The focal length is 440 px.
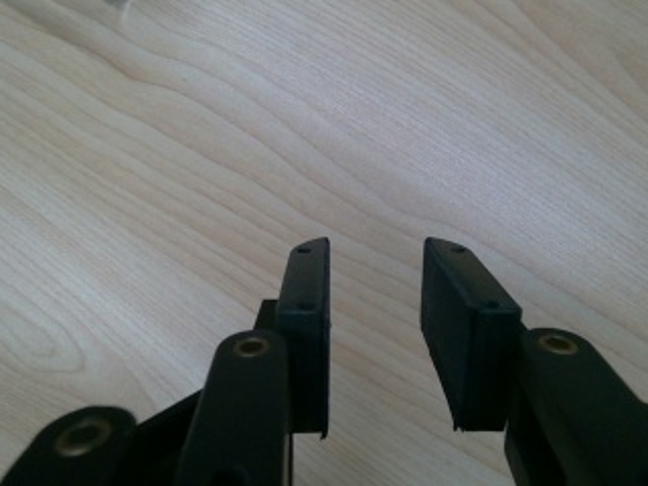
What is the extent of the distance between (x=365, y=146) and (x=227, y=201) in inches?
2.46

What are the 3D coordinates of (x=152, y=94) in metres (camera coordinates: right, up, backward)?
(-0.074, 0.065, -0.194)

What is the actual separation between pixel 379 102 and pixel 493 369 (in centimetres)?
14.2

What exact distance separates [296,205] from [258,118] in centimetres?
4.2

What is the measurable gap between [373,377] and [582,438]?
5.01 inches

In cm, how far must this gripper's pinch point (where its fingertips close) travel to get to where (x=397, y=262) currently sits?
7.0

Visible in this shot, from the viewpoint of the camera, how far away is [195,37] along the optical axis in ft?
0.65

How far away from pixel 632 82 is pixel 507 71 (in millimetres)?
56

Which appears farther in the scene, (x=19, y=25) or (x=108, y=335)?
(x=19, y=25)

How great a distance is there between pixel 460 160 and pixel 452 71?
41mm

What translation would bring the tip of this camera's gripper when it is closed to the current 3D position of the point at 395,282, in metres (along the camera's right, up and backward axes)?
(0.017, -0.010, -0.067)

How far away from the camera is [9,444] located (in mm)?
175

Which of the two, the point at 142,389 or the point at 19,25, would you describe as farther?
the point at 19,25

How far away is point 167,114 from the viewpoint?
0.19 m

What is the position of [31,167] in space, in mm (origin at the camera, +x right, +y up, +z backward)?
(-124, 32, -190)

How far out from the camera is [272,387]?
6.1cm

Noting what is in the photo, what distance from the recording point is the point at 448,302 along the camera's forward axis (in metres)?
0.09

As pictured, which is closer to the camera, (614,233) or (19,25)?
(614,233)

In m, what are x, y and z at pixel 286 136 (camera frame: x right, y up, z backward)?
(-0.016, 0.045, -0.189)

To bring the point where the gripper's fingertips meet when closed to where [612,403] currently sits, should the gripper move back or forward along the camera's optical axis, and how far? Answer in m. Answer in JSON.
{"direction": "back", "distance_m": 0.056}

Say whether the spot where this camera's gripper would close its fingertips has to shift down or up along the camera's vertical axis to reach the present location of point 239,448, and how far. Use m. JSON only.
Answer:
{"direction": "down", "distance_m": 0.017}

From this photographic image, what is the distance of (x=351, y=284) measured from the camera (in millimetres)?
179

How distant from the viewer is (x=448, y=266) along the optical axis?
0.09 meters

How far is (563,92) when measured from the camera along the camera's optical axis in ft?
0.62

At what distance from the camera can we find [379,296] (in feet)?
0.58
